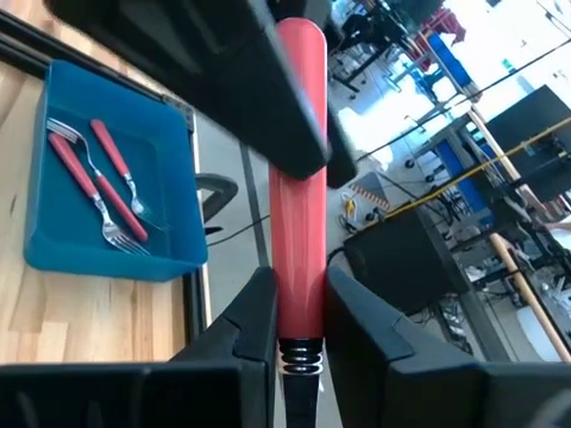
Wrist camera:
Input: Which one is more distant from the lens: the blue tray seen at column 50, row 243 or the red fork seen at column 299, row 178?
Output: The blue tray.
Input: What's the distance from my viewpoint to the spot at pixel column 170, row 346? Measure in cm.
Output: 42.8 cm.
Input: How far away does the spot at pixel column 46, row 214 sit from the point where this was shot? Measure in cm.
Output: 40.4 cm.
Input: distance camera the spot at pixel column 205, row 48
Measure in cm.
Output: 9.8 cm.
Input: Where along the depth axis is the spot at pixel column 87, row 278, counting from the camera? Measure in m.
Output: 0.400 m.
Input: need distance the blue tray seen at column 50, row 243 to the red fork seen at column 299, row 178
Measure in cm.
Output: 31.6 cm.
